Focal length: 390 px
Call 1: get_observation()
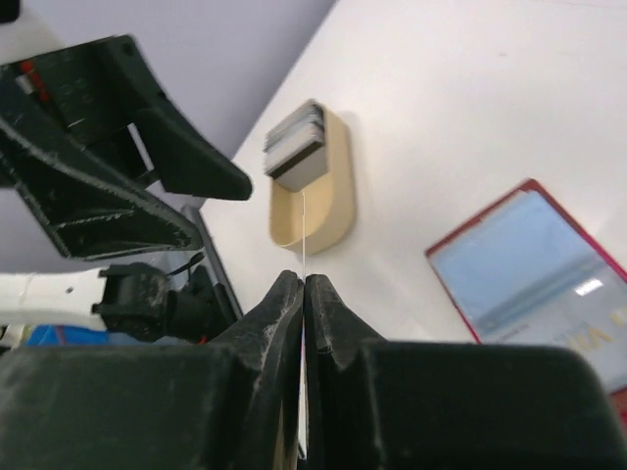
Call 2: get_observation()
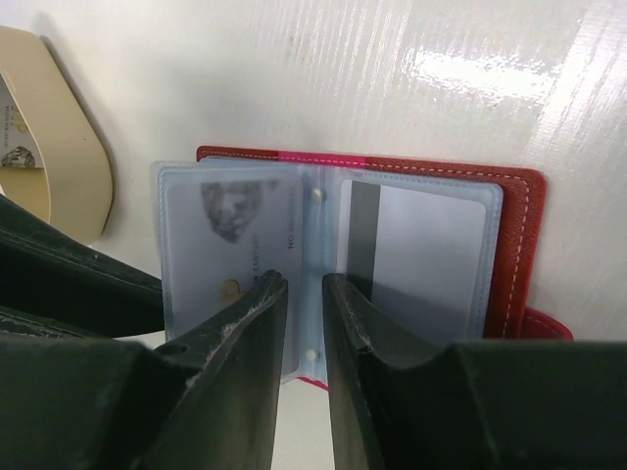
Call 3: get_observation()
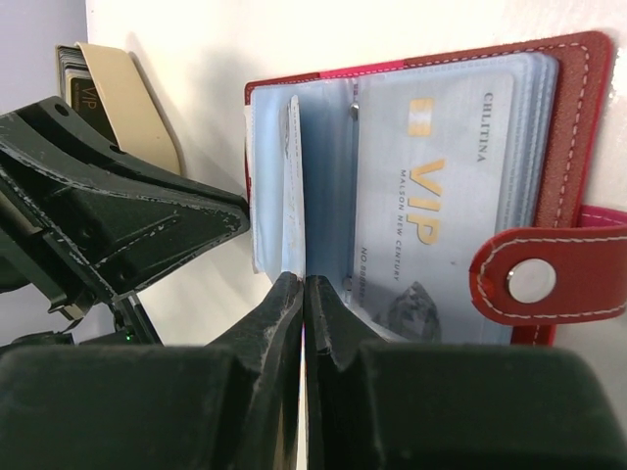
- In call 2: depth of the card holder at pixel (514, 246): 0.11m
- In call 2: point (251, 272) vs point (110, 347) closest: Point (110, 347)
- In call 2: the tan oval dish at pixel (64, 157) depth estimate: 0.25m
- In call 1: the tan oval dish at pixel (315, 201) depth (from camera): 0.47m
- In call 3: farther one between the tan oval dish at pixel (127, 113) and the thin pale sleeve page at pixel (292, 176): The tan oval dish
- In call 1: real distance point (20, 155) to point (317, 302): 0.17m
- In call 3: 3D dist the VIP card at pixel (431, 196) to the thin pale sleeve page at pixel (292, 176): 0.05m
